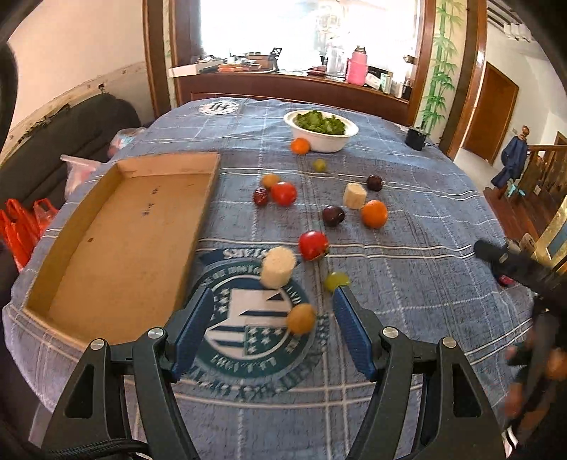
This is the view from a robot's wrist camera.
> With the wrist camera held in place, toward which side should the small orange seen at (x=375, y=213) be moved to centre it horizontally in the image?
Left.
> Hey, quick question: would the red tomato seen at (x=314, y=243) be too wide for the gripper if the fingers open to 5 cm? True or false?
False.
> Express, in the camera's frame, the shift needed to bring the small orange seen at (x=375, y=213) to the location of the red tomato seen at (x=314, y=243): left/right, up/down, forward/back.
8.7 cm to the left, 3.5 cm down, 3.5 cm back.
